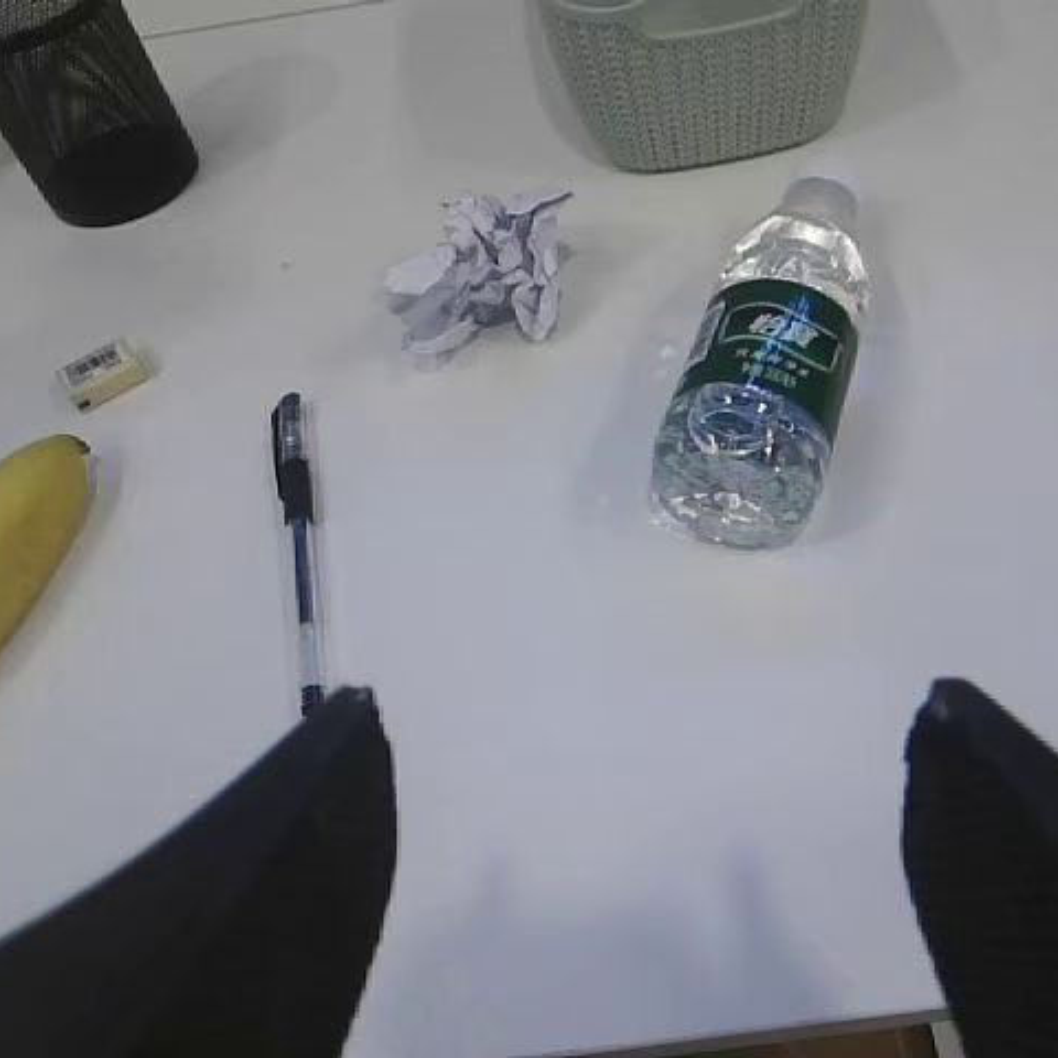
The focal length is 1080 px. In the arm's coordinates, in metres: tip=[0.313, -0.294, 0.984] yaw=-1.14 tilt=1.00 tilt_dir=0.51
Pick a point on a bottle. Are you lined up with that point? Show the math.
Bottle: at (768, 384)
Spot straight below the gripper: (726, 991)
Offset right in the image ≈ 0.027 m
Offset up in the image ≈ 0.179 m
Image right, in the arm's axes = (cos(yaw), sin(yaw)) = (cos(-1.14), sin(-1.14)) = (0.418, -0.909)
Image up, in the arm's axes = (-sin(yaw), cos(yaw)) = (0.909, 0.418)
Move = offset right * image right + offset up * image up = 0.027 * (0.418, -0.909) + 0.179 * (0.909, 0.418) = (0.174, 0.050) m
Goal = tip + move = (0.313, -0.294) + (0.174, 0.050) = (0.487, -0.244) m
Distance to move = sqrt(0.174^2 + 0.050^2) = 0.181 m
Lined up (within 0.02 m)? 0.181 >= 0.02, so no
